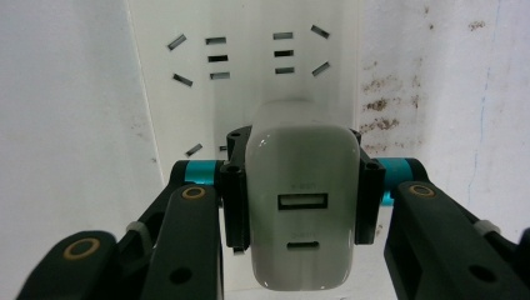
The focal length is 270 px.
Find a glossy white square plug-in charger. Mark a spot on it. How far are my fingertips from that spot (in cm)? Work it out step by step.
Where the fingertips would meet: pixel (286, 165), depth ≈ 11.2 cm
Glossy white square plug-in charger: pixel (303, 149), depth ≈ 7.2 cm
Ahead = object depth − fingertip depth = 7.2 − 11.2 = -4.0 cm
Right of the fingertips ≈ 0.1 cm
Down from the fingertips ≈ -0.7 cm
Distance = √(ahead² + right² + down²) = √((-4.0)² + 0.1² + (-0.7)²) = 4.1 cm
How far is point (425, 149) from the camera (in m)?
0.152
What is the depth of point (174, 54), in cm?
10.1
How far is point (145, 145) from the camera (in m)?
0.139
